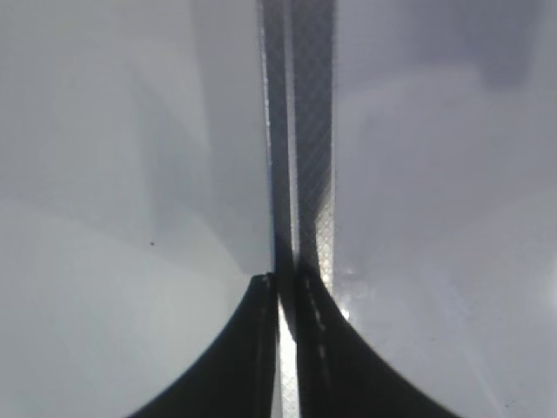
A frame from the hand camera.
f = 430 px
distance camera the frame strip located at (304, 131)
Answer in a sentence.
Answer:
The frame strip located at (304, 131) sits about 107 mm away.
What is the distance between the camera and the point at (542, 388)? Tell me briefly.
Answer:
Close to 140 mm.
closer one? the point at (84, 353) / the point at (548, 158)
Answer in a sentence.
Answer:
That's the point at (548, 158).
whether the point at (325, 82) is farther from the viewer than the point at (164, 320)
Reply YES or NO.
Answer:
NO
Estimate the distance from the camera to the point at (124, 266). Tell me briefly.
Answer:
Depth: 122 mm.
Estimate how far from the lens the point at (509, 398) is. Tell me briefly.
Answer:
Approximately 141 mm.
